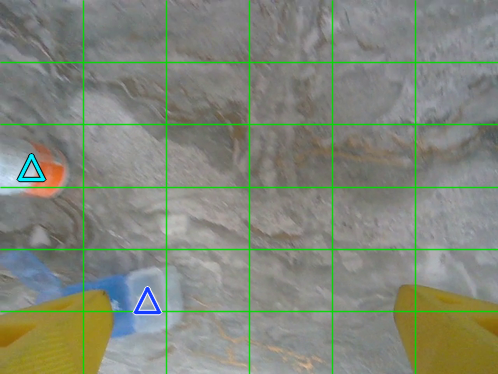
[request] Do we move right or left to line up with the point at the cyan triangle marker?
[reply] Left.
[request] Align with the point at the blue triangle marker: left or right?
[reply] Left.
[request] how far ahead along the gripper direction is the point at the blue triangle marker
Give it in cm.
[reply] 7.9 cm.
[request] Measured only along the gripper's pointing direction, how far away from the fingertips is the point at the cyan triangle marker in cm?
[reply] 14.1 cm.
